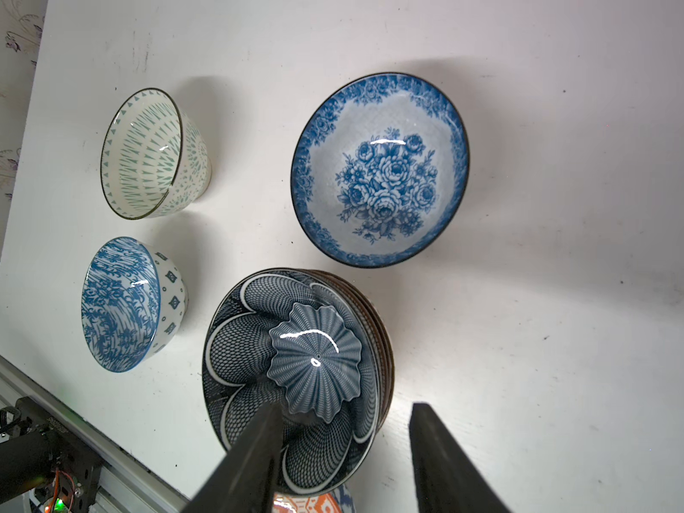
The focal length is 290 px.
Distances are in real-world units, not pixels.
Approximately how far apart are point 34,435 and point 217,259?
1.129 ft

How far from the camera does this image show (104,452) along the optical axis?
34.7cm

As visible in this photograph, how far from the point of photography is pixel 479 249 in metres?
0.205

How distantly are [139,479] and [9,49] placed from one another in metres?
0.675

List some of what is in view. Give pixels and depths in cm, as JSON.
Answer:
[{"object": "dark petal bowl", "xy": [313, 350], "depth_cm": 19.6}]

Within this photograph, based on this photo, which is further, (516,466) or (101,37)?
(101,37)

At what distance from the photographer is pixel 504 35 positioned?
20.7 centimetres

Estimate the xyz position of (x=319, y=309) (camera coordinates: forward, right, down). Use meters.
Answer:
(0.190, -0.014, 0.033)

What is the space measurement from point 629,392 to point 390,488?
16.6 cm

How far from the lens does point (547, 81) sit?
195 mm

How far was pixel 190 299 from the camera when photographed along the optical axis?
0.308 metres

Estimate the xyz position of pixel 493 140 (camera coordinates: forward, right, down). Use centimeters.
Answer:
(20.6, 10.8, -7.7)

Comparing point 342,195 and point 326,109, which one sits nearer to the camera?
point 326,109

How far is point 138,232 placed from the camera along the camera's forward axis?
350 mm

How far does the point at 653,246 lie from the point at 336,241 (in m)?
0.189

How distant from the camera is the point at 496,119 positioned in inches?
8.11

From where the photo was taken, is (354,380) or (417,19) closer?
(354,380)

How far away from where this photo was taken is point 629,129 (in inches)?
6.98
